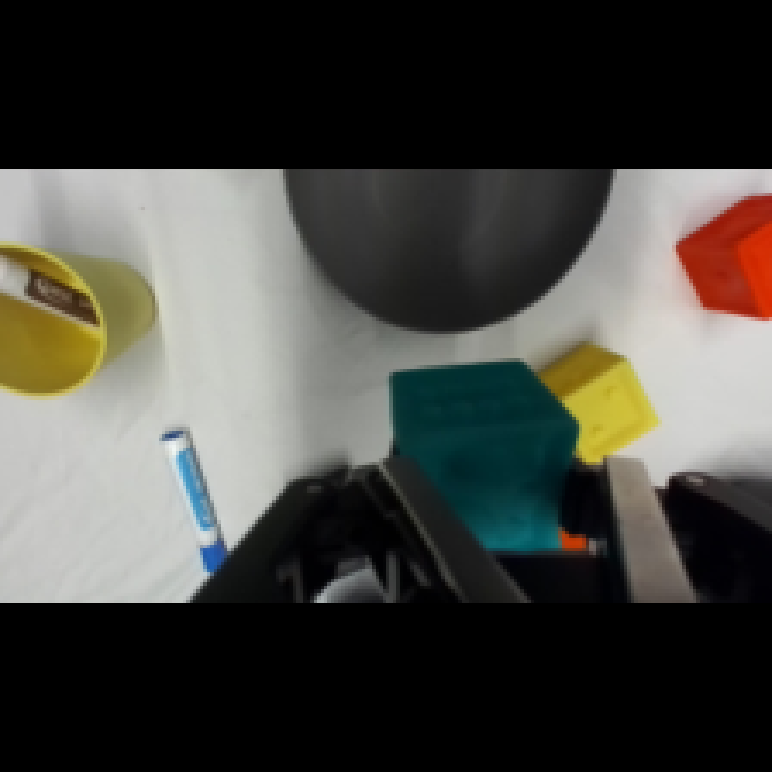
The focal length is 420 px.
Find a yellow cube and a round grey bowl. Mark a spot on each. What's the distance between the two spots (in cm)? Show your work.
Yellow cube: pixel (601, 401), depth ≈ 28.0 cm
Round grey bowl: pixel (449, 242), depth ≈ 28.5 cm
Gap across the image ≈ 14.8 cm
Depth gap = 28.5 - 28.0 = 0.5 cm
Total distance = √(gap across the image² + depth gap²) = √(14.8² + 0.5²) = 14.8 cm
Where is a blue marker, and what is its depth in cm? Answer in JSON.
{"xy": [194, 498], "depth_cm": 32.5}
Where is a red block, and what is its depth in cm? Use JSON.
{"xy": [732, 256], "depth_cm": 25.9}
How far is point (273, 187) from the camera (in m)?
0.272
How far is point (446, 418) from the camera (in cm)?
13.4
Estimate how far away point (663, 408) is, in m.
0.339
